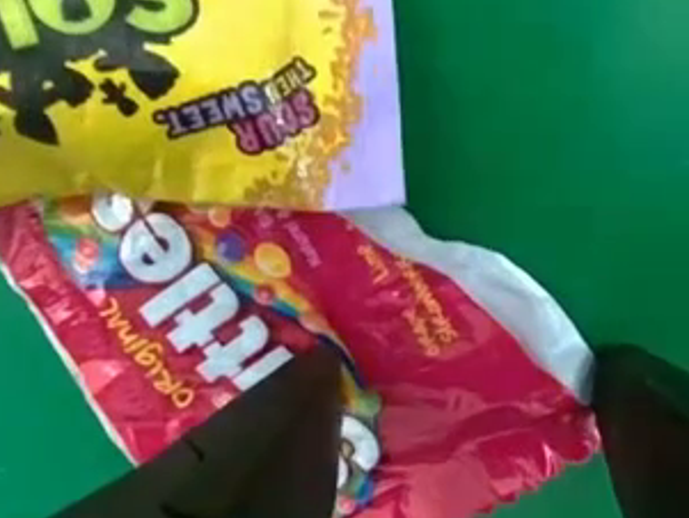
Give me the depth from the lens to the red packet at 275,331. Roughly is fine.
4 inches

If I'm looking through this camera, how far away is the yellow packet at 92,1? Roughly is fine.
3 inches

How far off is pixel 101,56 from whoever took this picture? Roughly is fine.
3 inches

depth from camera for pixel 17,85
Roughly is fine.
3 inches

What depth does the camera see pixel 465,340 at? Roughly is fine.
4 inches

